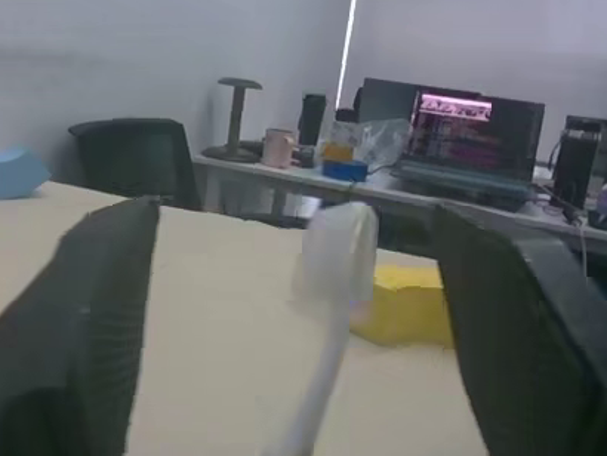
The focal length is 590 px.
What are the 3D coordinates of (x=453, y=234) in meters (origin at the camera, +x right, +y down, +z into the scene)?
(0.023, 0.001, 0.094)

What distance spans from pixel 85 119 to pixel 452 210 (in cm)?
109.9

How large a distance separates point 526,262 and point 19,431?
0.063 m

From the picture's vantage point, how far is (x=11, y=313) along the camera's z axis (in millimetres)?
69

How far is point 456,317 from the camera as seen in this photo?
0.095 m

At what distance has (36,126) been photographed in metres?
0.955

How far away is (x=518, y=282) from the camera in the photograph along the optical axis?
2.90 inches

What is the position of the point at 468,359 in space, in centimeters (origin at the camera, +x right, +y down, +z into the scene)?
(2.4, 1.9, 9.0)

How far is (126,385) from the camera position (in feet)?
0.265

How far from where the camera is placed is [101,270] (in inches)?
2.86

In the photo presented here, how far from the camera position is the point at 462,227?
3.55 inches

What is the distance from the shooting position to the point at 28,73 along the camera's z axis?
3.009 ft

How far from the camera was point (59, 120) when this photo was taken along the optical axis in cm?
101.0

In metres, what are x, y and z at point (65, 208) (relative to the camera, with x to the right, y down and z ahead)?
(-0.325, -0.027, 0.770)
